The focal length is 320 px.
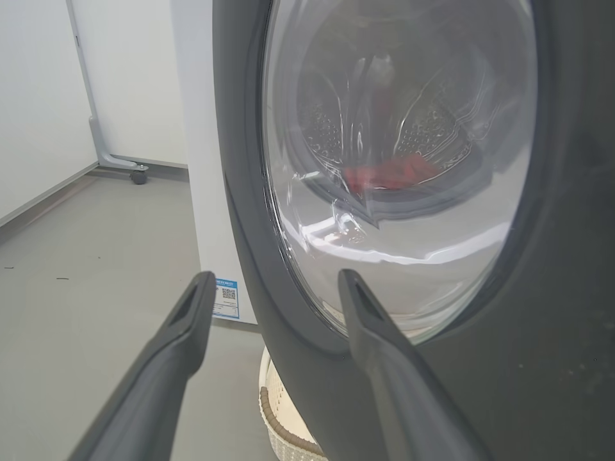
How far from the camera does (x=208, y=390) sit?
50.6 centimetres

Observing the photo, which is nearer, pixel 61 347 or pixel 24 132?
pixel 61 347

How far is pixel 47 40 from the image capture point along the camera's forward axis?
27.67 inches

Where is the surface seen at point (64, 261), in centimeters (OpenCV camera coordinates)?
(-58.9, 7.7, 69.6)

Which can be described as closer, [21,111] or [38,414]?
[38,414]

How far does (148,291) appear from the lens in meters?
0.660

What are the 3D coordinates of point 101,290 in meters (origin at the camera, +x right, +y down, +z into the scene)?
(-0.451, 0.133, 0.642)

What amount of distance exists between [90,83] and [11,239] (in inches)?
19.67

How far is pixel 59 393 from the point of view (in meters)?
0.458

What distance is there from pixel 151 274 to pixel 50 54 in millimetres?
646

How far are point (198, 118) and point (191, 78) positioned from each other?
4.7 cm

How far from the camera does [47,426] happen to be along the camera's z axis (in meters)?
0.418

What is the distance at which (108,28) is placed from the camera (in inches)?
29.97

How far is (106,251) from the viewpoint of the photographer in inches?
29.14

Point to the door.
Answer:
[566,287]

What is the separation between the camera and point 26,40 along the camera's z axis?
652 mm

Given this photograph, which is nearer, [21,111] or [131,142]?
[21,111]

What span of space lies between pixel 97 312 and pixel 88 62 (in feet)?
2.372
